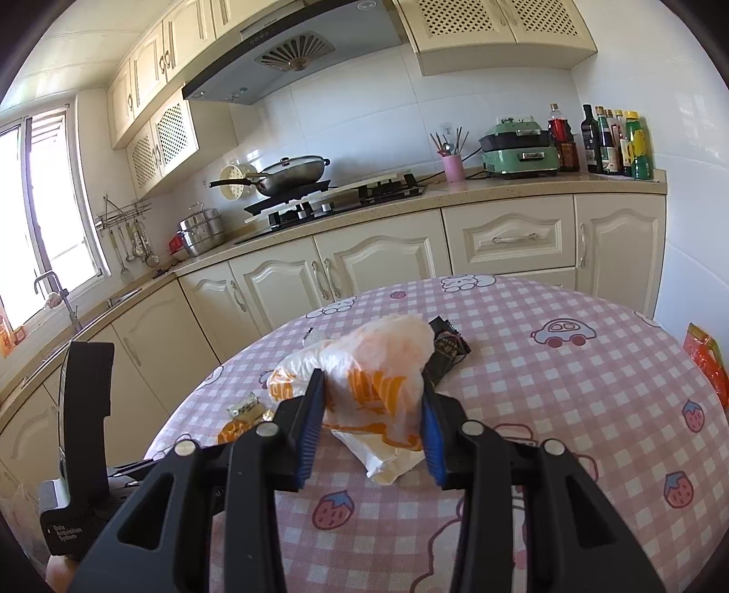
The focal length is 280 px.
less depth (the dark wrapper seen at (447, 347) vs the point at (368, 353))	The point at (368, 353)
less depth (the point at (521, 282) vs the point at (551, 389))	The point at (551, 389)
less depth (the point at (574, 336) vs the point at (485, 262))	The point at (574, 336)
less depth (the point at (525, 165) vs the point at (349, 302))	The point at (349, 302)
3D distance between the point at (525, 165) and the dark wrapper seen at (447, 347)	79 centimetres
direct distance the point at (551, 389)–the point at (521, 282)	20 centimetres
